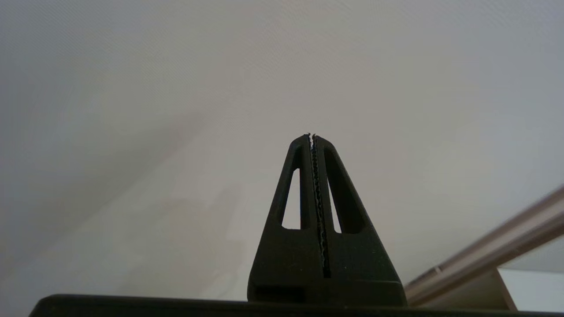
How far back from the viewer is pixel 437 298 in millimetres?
725
